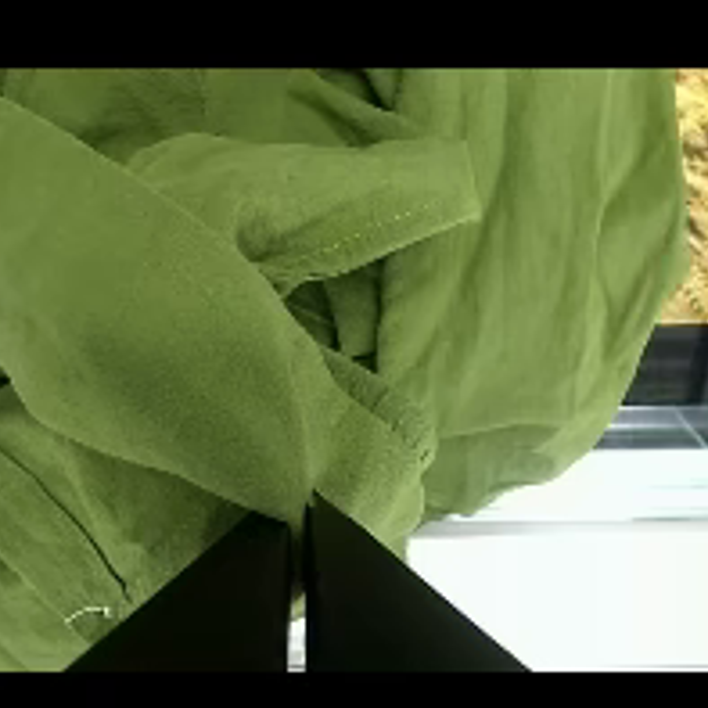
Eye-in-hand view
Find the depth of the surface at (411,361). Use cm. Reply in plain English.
From where the picture was taken, the surface at (411,361) is about 31.9 centimetres away.
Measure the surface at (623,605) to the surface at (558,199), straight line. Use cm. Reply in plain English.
The distance separating the surface at (623,605) and the surface at (558,199) is roughly 24.8 centimetres.
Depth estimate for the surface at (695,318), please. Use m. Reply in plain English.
The camera is separated from the surface at (695,318) by 0.393 metres.
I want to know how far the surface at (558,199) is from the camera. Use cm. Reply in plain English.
From the lens, the surface at (558,199) is about 31.0 centimetres away.
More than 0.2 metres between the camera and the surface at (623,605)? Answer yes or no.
yes
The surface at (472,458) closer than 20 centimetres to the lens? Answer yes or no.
no
